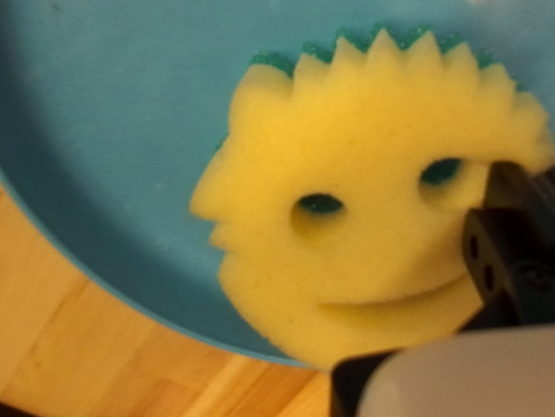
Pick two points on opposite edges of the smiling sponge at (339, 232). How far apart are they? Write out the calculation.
Real span ≈ 9.7 cm
Opposite edges: (279, 347), (438, 44)
Span in pixels = sqrt((438 - 279)^2 + (347 - 44)^2) = 342 px
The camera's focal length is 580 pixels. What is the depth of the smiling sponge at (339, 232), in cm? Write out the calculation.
Depth = focal length * real span / span in pixels = 580 * 9.7 / 342 = 16.5 cm
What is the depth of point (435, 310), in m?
0.170
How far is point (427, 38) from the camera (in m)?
0.138
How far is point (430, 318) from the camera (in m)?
0.170
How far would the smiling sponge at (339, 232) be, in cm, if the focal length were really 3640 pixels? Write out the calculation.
Depth = focal length * real span / span in pixels = 3640 * 9.7 / 342 = 103.2 cm
